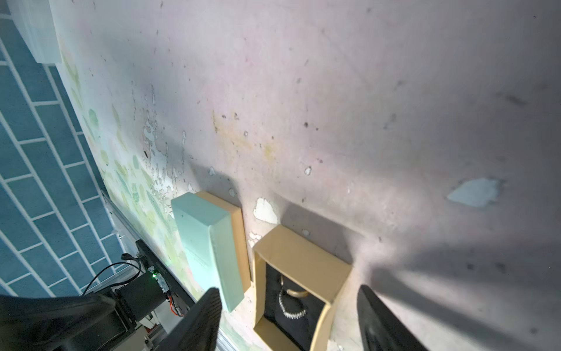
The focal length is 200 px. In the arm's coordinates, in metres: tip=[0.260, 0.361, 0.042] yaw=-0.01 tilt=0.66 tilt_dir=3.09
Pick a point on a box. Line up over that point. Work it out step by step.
Box: at (303, 255)
Spot straight below the gripper: (314, 256)
Offset right in the image ~ -0.001 m
Offset up in the image ~ 0.009 m
Image right, in the arm's axes = (cos(yaw), sin(yaw)) = (cos(-0.01), sin(-0.01)) = (1.000, -0.010)
Image up, in the arm's axes = (-sin(yaw), cos(yaw)) = (0.010, 1.000)
Move = offset right * image right + offset up * image up = -0.001 * (1.000, -0.010) + 0.009 * (0.010, 1.000) = (-0.001, 0.009) m
Target = tip + move = (0.260, 0.361) + (-0.001, 0.009) = (0.259, 0.370) m
Distance to move = sqrt((-0.001)**2 + 0.009**2) = 0.009 m
Lined up to begin with (within 0.02 m)? 0.009 < 0.02, so yes
